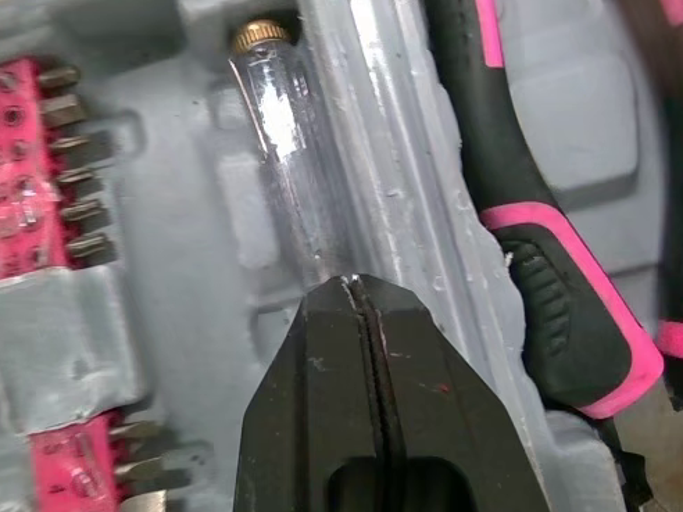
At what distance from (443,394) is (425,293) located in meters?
0.040

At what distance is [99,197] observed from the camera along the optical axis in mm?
115

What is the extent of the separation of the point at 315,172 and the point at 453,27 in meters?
0.041

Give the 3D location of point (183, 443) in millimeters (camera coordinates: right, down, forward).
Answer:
(-33, 39, 112)

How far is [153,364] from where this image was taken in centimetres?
11.3

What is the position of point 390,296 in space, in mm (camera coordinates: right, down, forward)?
(8, 7, 89)

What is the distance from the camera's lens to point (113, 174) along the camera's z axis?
0.117 m

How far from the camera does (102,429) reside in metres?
0.106

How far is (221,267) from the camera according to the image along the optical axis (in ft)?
0.375

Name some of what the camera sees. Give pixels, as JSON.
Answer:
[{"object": "clear-handled screwdriver", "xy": [282, 153]}]

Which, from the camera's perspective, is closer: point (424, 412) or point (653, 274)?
point (424, 412)

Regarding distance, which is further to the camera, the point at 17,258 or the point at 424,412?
the point at 17,258

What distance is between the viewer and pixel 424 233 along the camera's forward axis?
0.345 ft

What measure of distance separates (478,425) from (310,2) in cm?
8.6

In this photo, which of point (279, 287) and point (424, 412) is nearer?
point (424, 412)

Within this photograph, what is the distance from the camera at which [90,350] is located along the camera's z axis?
107mm

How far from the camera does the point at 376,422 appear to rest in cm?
6.2
